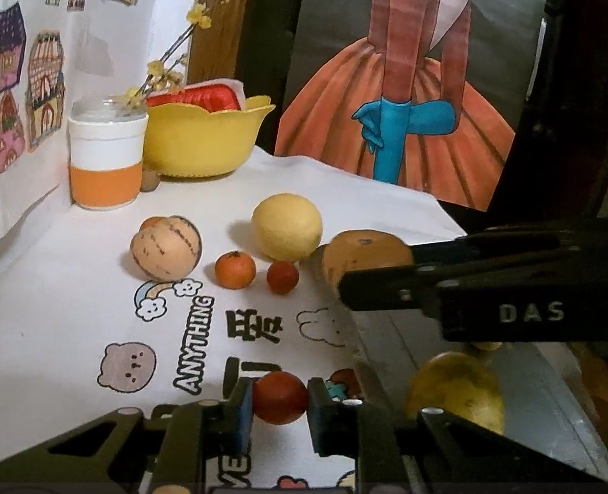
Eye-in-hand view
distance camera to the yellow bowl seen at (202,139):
0.387m
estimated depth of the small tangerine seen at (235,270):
0.255m
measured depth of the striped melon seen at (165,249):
0.228m
